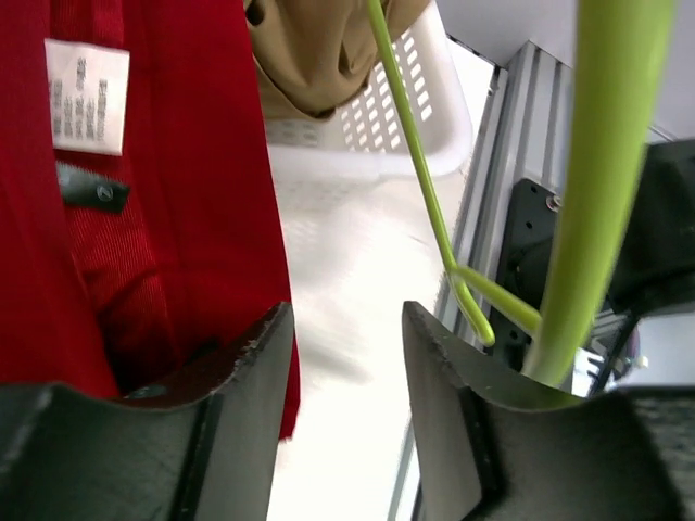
Input: If a printed copy of the photo were rotated by 180 degrees once, where would the skirt at [163, 183] be, right or left?
Output: Right
Input: With pixel x growing to the right, is the skirt at [163, 183]'s x-coordinate smaller or larger than the gripper's in the camera image?
Output: Smaller
